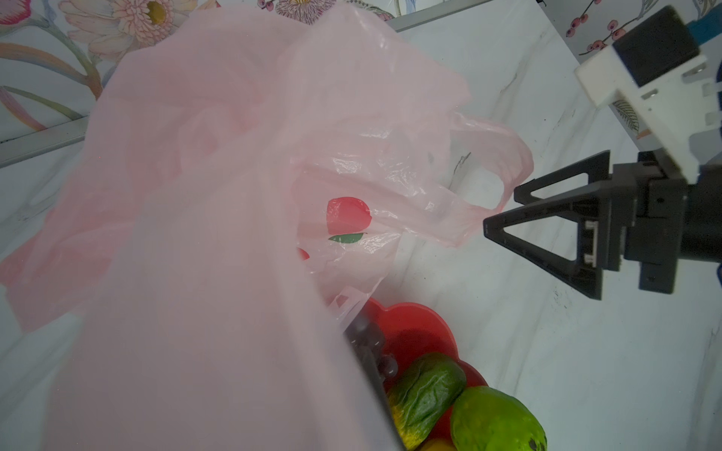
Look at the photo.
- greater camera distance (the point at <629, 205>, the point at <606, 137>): the point at <606, 137>
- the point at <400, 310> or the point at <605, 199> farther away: the point at <400, 310>
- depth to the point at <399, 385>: 24.4 cm
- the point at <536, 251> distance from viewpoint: 18.0 cm
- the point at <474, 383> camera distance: 24.7 cm
